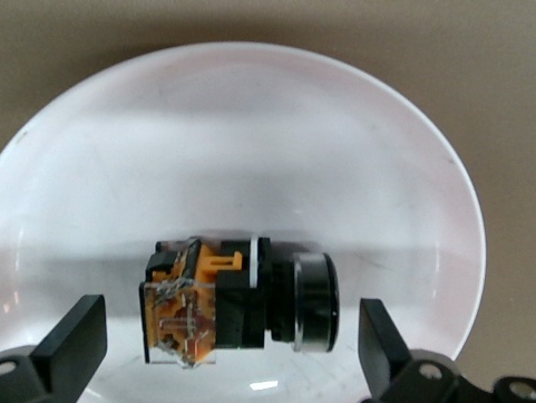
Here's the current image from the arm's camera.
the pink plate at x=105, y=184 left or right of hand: left
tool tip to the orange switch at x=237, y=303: 2.4 centimetres
